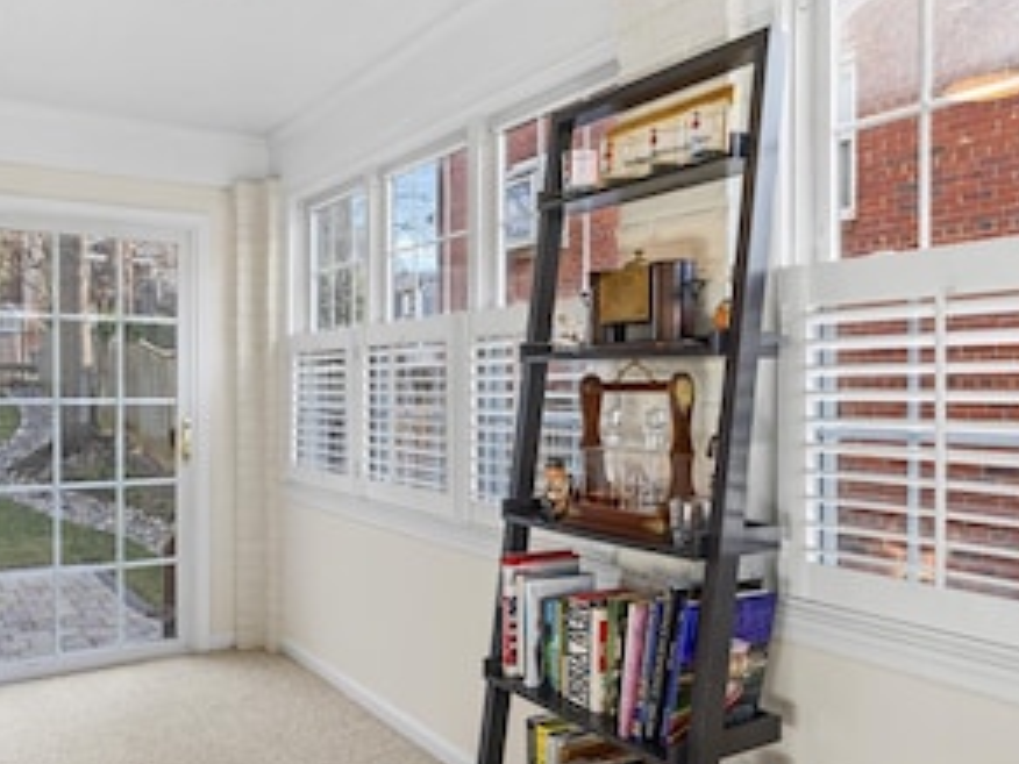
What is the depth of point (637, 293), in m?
1.96
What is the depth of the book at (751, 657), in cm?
184.4
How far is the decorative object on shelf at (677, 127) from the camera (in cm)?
197.6
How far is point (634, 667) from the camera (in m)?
1.83
